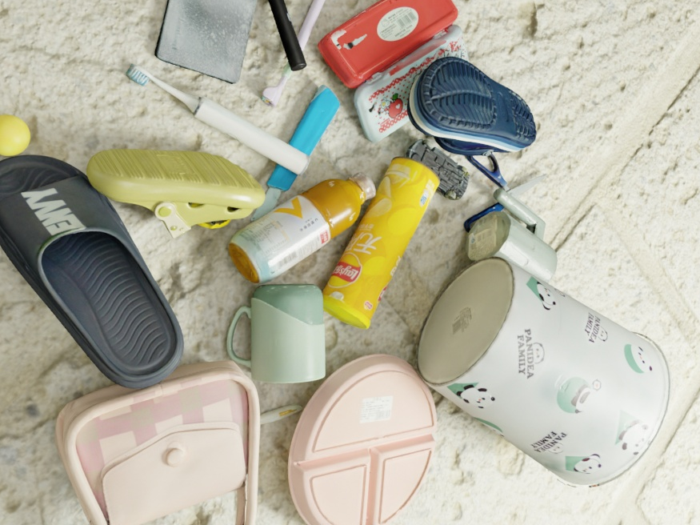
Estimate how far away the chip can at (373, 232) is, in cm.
91.3
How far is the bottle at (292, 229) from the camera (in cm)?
86.3
